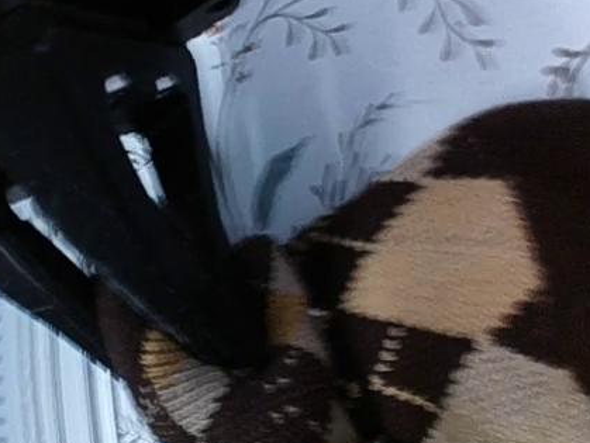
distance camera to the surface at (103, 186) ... 6.9 cm.
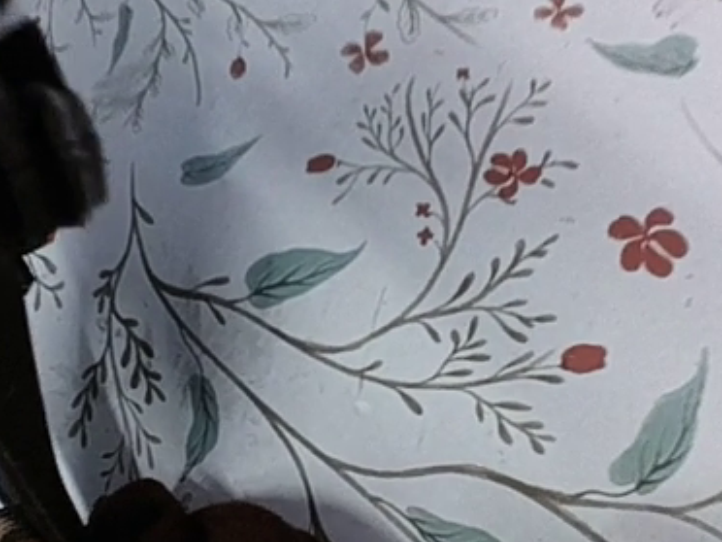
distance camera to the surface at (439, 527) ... 13.0 cm.
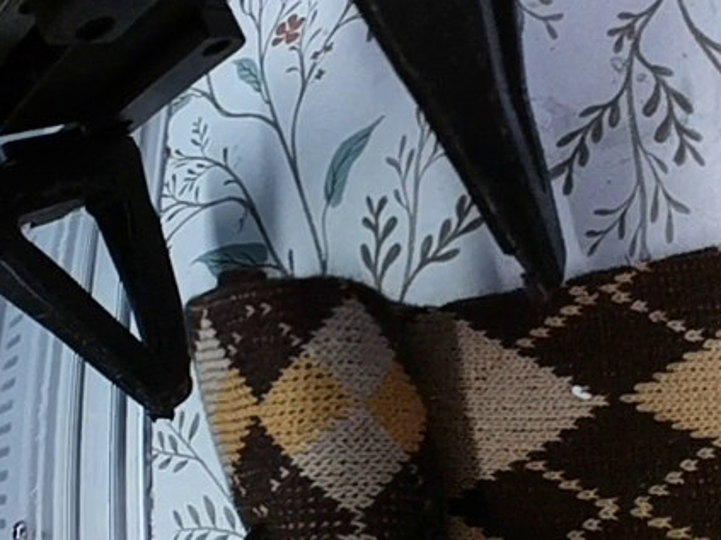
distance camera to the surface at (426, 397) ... 11.0 cm.
